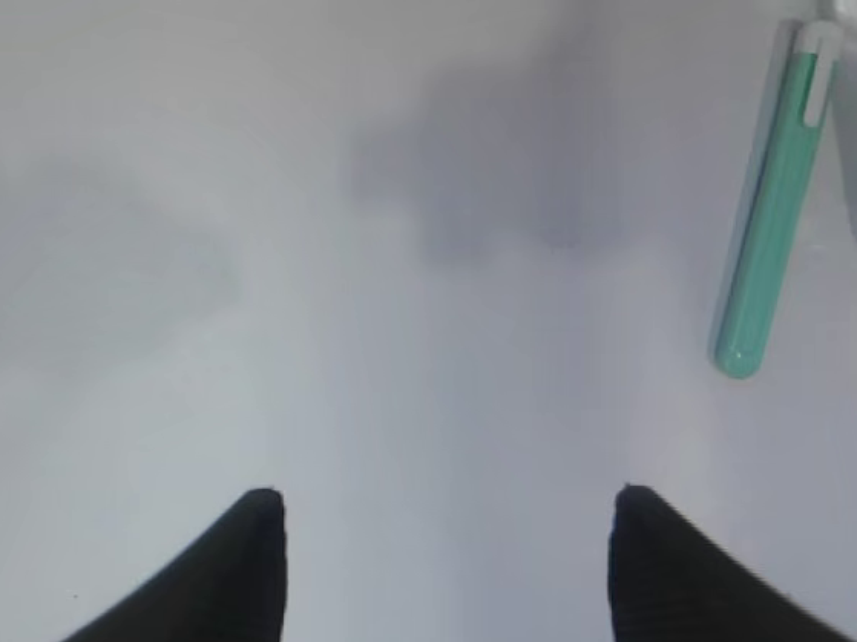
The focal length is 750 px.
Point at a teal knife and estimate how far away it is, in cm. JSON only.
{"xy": [771, 201], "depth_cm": 26.9}
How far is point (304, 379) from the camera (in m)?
0.259
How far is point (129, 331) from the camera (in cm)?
25.0
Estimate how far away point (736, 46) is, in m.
0.272
